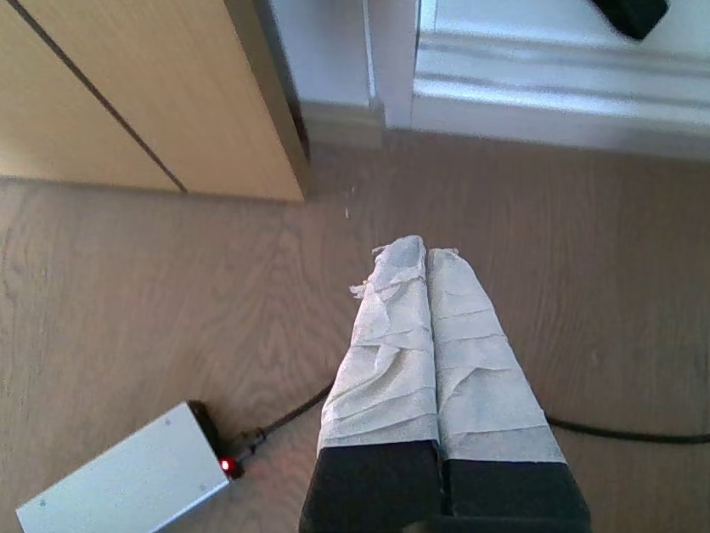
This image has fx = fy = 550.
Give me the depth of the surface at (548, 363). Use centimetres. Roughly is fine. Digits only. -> 62
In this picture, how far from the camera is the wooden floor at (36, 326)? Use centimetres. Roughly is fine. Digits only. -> 66
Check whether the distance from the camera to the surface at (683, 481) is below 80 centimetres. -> Yep.
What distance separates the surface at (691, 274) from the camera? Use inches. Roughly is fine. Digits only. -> 25
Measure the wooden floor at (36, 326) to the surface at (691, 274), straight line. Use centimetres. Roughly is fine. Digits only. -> 78
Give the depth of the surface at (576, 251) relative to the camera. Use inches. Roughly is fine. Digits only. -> 26
